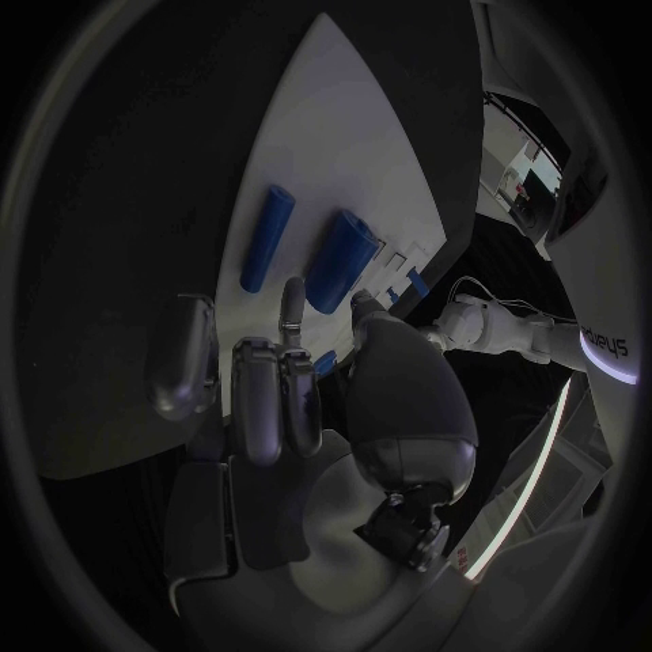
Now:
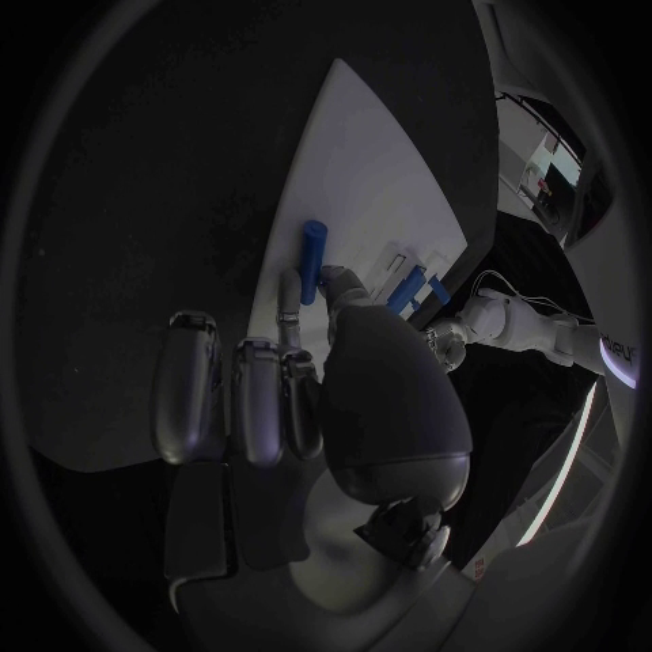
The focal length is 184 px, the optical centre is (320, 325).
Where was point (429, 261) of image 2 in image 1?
[409, 252]
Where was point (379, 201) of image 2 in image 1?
[360, 178]
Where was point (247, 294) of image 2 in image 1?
[213, 274]
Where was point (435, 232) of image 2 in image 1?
[416, 222]
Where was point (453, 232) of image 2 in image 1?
[433, 224]
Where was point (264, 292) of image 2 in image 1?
[231, 273]
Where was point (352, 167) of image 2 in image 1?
[333, 135]
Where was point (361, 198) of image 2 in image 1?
[342, 172]
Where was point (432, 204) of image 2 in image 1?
[415, 190]
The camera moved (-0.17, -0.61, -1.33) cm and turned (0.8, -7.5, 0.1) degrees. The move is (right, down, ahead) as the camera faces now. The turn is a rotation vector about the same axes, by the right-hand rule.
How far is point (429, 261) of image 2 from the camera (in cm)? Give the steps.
Same point in image 1: (409, 252)
Lens distortion: too large to triangulate
Depth ≈ 22.8 cm
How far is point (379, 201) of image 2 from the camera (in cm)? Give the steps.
Same point in image 1: (360, 178)
Lens distortion: too large to triangulate
Depth ≈ 11.3 cm
